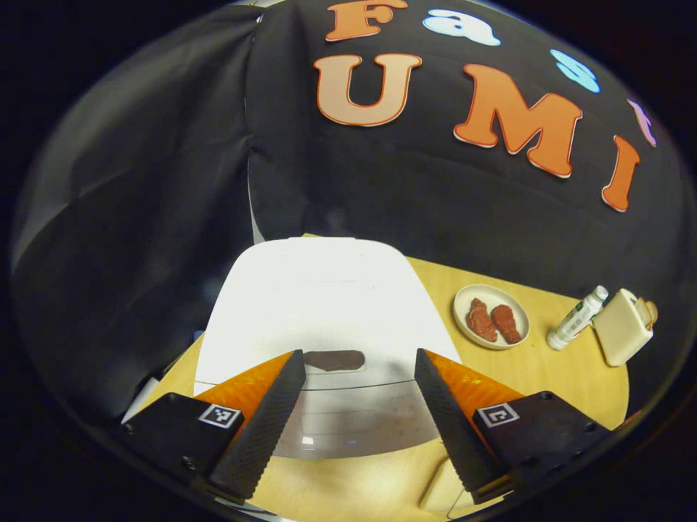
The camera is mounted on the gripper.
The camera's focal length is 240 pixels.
Input: Figure out whether point (465, 196) or point (356, 238) is nearer the camera.
1) point (465, 196) 2) point (356, 238)
Output: 1
Input: What's the camera depth reading for point (539, 252)?
1) 47.8 in 2) 22.0 in 3) 32.4 in 4) 70.5 in
Output: 2
Input: Point (184, 257) is how far from the camera?
1) 50.3 in 2) 12.0 in 3) 24.6 in
Output: 3
Input: which is nearer, point (361, 212) or point (171, 221)
1) point (171, 221) 2) point (361, 212)
Output: 1
Input: How far is it from point (359, 196) over to point (356, 238)?
1) 11.0 in 2) 7.0 in
Output: 2
Input: Please tell me the depth of point (359, 196) as seen from the camera.
1) 28.7 in 2) 43.6 in 3) 18.9 in
Output: 1
